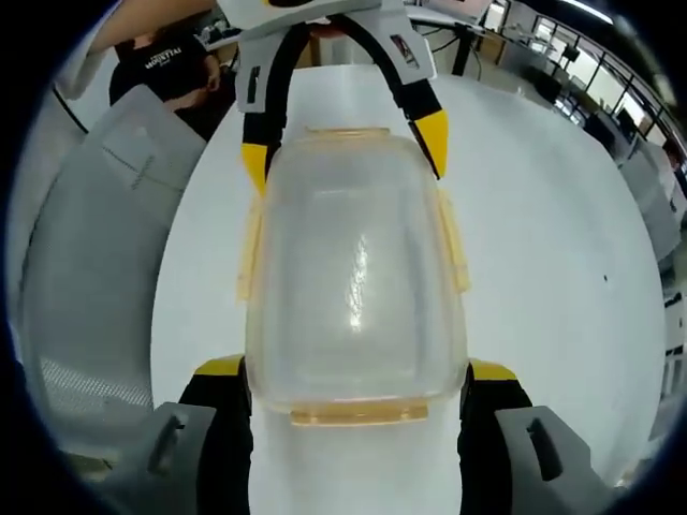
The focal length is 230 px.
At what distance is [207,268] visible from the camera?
0.609 ft

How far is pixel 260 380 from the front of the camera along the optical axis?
9.2cm

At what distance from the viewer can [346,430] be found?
0.137m

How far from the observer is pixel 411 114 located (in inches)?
4.26

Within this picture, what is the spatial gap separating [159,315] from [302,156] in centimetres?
21.0

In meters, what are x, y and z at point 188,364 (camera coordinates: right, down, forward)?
(-0.148, 0.094, 0.152)

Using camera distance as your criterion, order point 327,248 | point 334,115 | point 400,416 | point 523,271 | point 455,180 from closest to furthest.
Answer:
point 400,416 → point 327,248 → point 523,271 → point 455,180 → point 334,115

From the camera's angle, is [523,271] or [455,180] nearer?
[523,271]

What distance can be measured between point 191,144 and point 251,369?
1.086 feet

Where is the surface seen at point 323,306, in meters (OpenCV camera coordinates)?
(-0.014, 0.022, 0.109)

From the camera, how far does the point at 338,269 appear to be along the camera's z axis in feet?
0.384

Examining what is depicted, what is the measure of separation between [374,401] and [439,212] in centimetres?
10.7

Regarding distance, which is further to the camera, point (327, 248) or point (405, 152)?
point (405, 152)

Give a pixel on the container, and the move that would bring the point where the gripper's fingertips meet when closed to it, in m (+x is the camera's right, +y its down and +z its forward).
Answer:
[354, 285], offset (-0.010, -0.043, -0.015)

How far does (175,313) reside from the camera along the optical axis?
0.168m

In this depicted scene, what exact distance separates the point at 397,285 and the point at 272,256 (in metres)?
0.069

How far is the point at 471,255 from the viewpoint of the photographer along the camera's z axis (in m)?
0.187

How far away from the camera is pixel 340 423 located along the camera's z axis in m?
0.085
